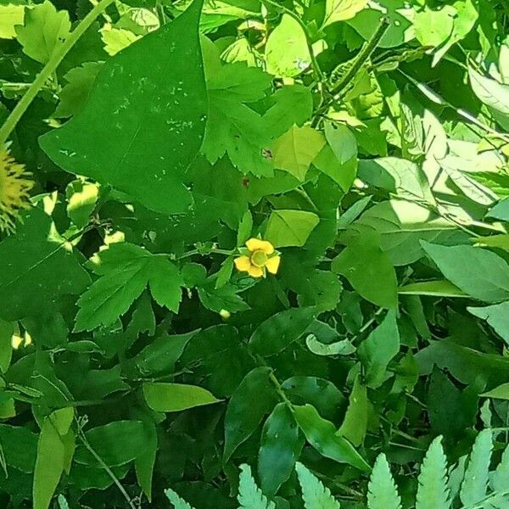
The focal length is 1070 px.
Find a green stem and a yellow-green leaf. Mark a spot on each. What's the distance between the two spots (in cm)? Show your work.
Green stem: at (354, 68), depth ≈ 45.9 cm
Yellow-green leaf: at (176, 396), depth ≈ 47.7 cm
Difference across the image ≈ 16.3 cm
Depth difference = 47.7 - 45.9 = 1.8 cm
Total distance = √(difference across the image² + depth difference²) = √(16.3² + 1.8²) = 16.4 cm
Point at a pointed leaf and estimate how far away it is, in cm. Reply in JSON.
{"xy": [383, 487], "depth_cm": 40.4}
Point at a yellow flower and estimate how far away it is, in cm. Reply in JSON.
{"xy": [258, 258], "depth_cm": 45.2}
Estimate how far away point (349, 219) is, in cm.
51.1
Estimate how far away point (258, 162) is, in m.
0.44
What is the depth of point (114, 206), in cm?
49.0
